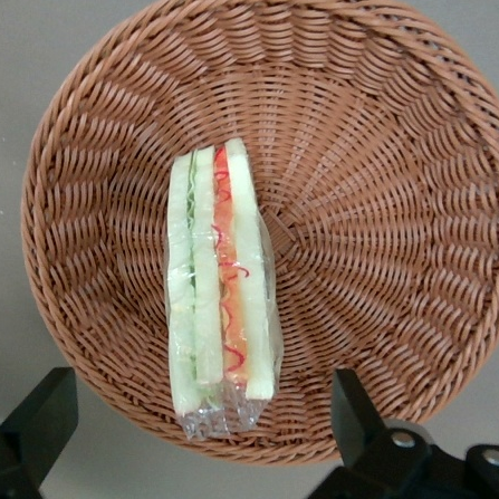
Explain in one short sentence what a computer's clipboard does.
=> It temporarily holds copied or cut data so it can be pasted elsewhere.
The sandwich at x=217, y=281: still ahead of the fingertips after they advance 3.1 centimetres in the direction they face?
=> yes
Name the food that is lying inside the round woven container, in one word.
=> Sandwich
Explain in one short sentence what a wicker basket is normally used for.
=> It is normally used for holding or carrying things such as food.
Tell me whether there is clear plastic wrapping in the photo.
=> Yes, there is.
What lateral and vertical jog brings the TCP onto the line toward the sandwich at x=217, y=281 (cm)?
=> Move the gripper 0.1 centimetres right and 2.1 centimetres up.
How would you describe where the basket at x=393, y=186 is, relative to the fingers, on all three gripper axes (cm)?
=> It's 11.0 centimetres right, 6.5 centimetres up and 12.2 centimetres forward.
